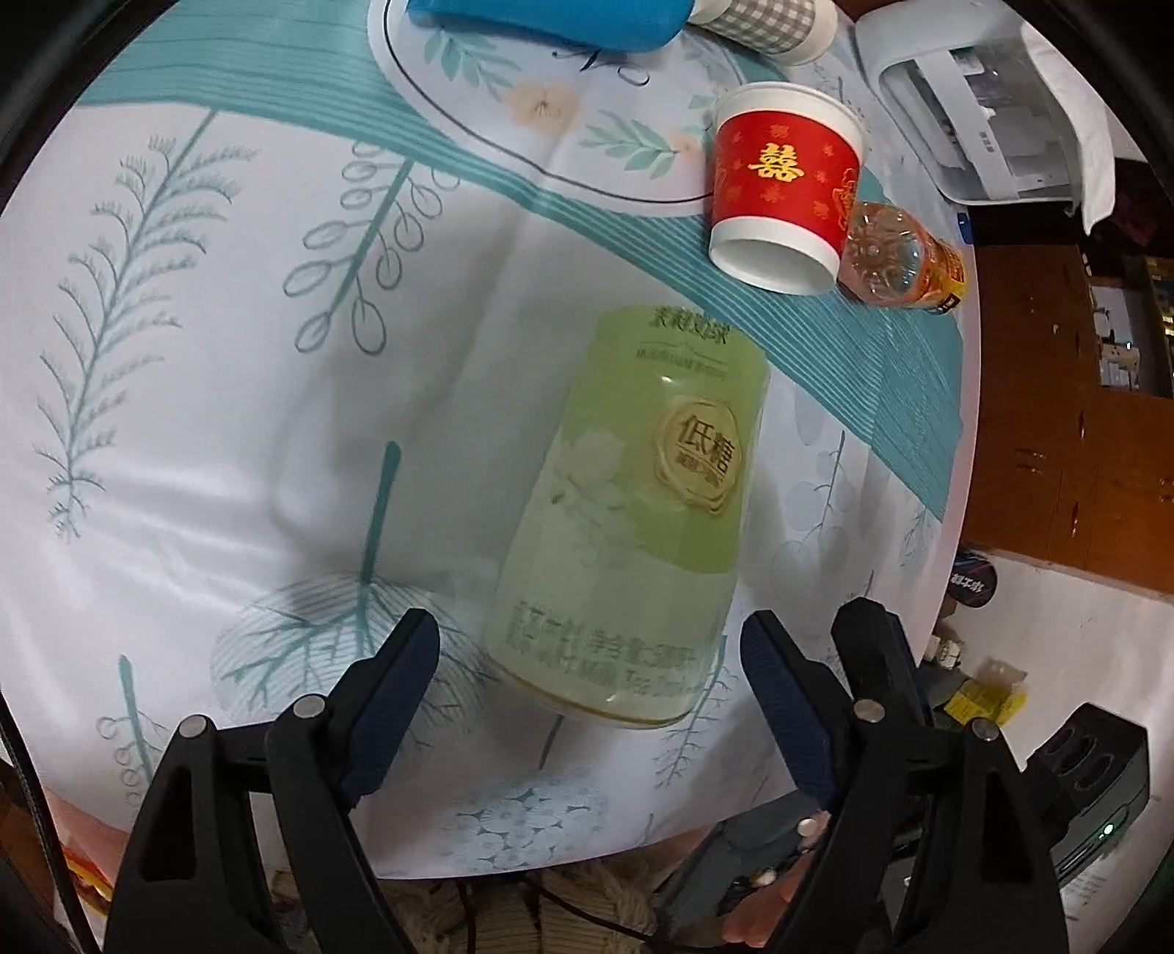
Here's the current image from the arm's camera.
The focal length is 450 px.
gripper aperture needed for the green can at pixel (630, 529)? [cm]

Best guess: 5.4 centimetres.

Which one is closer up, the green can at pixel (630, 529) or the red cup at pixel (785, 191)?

Pretty sure it's the green can.

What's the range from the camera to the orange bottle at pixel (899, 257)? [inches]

The orange bottle at pixel (899, 257) sits about 6.8 inches away.

